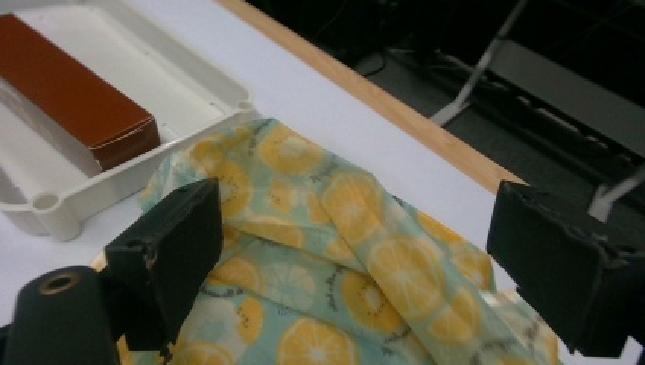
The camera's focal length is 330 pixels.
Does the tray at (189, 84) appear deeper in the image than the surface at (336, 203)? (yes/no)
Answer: Yes
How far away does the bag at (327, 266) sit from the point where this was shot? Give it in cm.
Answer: Depth: 24.9 centimetres.
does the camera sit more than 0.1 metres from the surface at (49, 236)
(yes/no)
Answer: Yes
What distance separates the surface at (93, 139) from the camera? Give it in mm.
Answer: Roughly 213 millimetres from the viewpoint.
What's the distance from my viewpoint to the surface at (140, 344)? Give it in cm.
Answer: The camera is 6.8 centimetres from the surface at (140, 344).
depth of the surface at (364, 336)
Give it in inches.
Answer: Approximately 8.8 inches.
